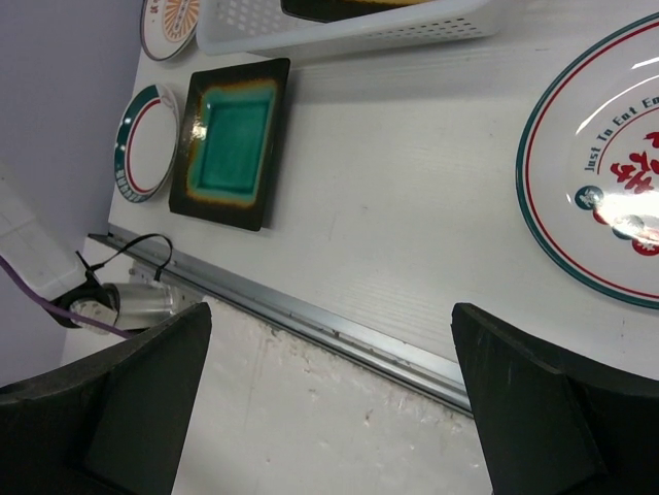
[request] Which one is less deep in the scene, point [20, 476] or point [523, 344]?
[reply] Point [20, 476]
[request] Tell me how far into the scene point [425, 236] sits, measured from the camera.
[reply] 37.3 centimeters
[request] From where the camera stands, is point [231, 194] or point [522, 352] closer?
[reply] Point [522, 352]
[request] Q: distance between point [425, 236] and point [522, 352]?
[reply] 28.3 centimeters
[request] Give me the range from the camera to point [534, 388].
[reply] 8.9 centimeters
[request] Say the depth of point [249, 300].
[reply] 50.5 centimeters
